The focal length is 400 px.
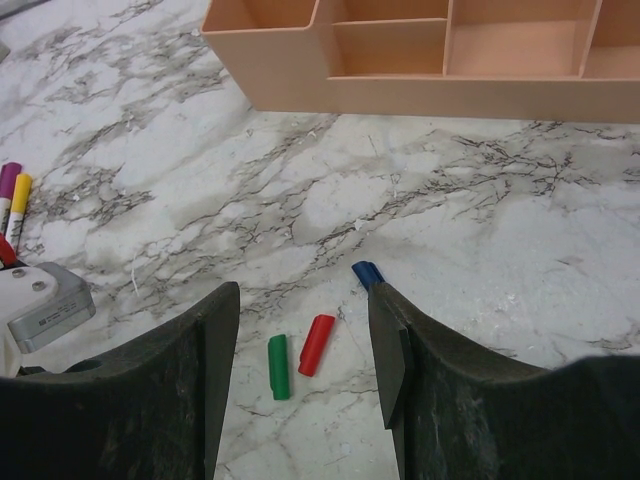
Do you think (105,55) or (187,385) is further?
(105,55)

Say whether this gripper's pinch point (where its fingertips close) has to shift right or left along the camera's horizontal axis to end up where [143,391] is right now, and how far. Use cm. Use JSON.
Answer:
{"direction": "left", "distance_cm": 2.4}

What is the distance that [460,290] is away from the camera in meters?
0.254

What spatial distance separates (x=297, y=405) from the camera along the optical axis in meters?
0.260

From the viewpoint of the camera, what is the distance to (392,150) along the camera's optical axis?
0.979ft

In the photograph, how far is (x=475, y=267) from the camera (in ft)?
0.839

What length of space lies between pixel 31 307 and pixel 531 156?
1.020 feet

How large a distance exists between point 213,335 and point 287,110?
0.264m

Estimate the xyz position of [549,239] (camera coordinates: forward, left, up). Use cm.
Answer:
(24.9, -14.5, 0.2)

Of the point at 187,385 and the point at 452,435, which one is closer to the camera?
the point at 452,435

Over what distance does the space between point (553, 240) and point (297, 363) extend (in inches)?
7.28

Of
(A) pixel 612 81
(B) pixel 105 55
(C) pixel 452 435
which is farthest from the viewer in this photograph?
(B) pixel 105 55

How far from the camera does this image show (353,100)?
0.990 feet

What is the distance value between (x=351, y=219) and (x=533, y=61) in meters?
0.162

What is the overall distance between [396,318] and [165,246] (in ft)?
0.890

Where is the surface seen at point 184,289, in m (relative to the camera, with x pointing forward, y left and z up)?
(0.311, 0.109, -0.038)

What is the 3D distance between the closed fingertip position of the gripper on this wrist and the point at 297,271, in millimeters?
140

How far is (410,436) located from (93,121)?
0.440 meters

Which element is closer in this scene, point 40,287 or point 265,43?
point 40,287

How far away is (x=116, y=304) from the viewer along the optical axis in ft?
1.064

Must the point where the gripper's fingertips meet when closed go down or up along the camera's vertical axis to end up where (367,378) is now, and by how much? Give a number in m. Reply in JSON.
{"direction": "down", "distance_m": 0.070}

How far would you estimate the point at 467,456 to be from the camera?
0.061m

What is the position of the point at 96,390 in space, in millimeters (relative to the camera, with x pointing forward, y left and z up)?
(53, 30, -20)

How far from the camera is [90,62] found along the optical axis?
436mm

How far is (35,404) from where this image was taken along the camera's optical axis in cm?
4.5

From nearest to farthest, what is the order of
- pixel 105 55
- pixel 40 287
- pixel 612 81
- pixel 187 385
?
1. pixel 187 385
2. pixel 40 287
3. pixel 612 81
4. pixel 105 55

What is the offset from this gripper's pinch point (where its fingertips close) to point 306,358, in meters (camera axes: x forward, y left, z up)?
(0.111, 0.003, -0.059)
